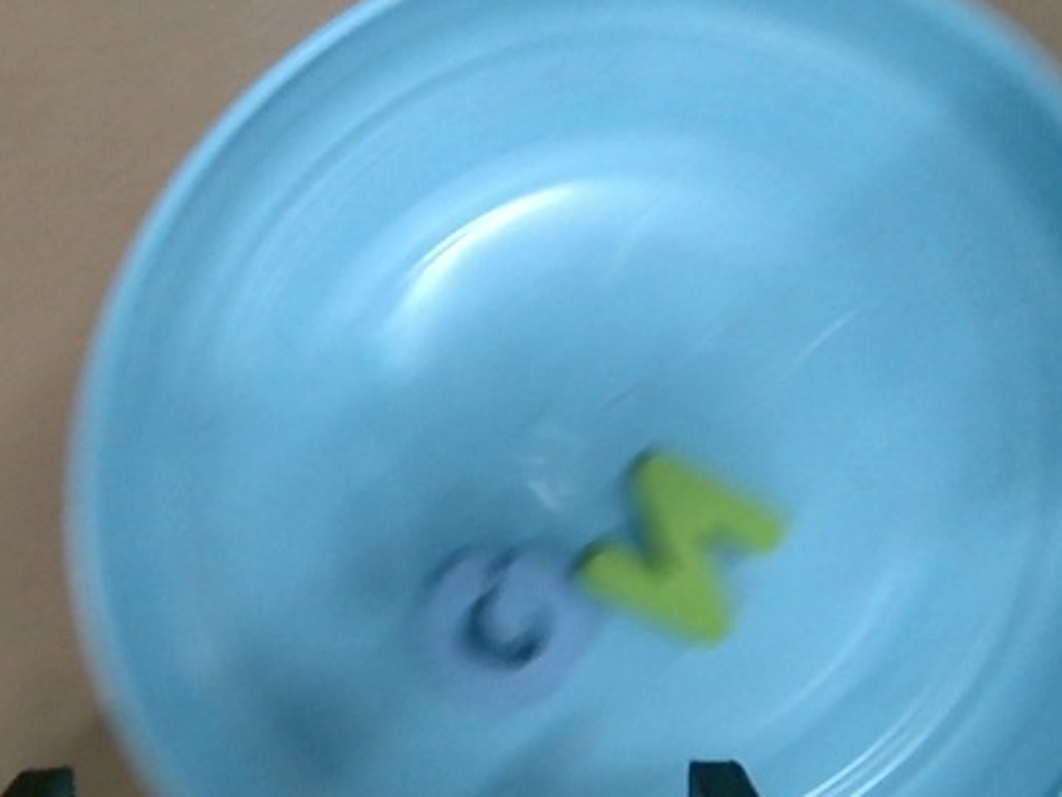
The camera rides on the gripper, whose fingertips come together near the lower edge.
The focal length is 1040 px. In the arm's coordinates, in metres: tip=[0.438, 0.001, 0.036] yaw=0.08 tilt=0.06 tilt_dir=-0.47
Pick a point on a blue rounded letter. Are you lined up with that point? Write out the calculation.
Blue rounded letter: at (505, 607)
Where the gripper would land: (383, 689)
Gap right in the picture: about 0.023 m
Gap up in the picture: about 0.016 m
Picture right, in the arm's axes = (cos(yaw), sin(yaw)) = (cos(0.08), sin(0.08)) = (0.997, 0.080)
Picture up, in the arm's axes = (-sin(yaw), cos(yaw)) = (-0.080, 0.997)
Move = gap right * picture right + gap up * picture up = 0.023 * (0.997, 0.080) + 0.016 * (-0.080, 0.997) = (0.022, 0.018) m
Goal = tip + move = (0.438, 0.001) + (0.022, 0.018) = (0.460, 0.019) m
Length of the move = sqrt(0.022^2 + 0.018^2) = 0.028 m
Lined up (within 0.02 m)? 0.028 >= 0.02, so no
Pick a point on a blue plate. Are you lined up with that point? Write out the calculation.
Blue plate: at (390, 213)
Where the gripper would land: (383, 689)
Gap right in the picture: about 0.003 m
Gap up in the picture: about 0.090 m
Picture right, in the arm's axes = (cos(yaw), sin(yaw)) = (cos(0.08), sin(0.08)) = (0.997, 0.080)
Picture up, in the arm's axes = (-sin(yaw), cos(yaw)) = (-0.080, 0.997)
Move = gap right * picture right + gap up * picture up = 0.003 * (0.997, 0.080) + 0.090 * (-0.080, 0.997) = (-0.004, 0.090) m
Goal = tip + move = (0.438, 0.001) + (-0.004, 0.090) = (0.434, 0.091) m
Length of the move = sqrt((-0.004)^2 + 0.090^2) = 0.090 m
Lined up (within 0.02 m)? 0.090 >= 0.02, so no
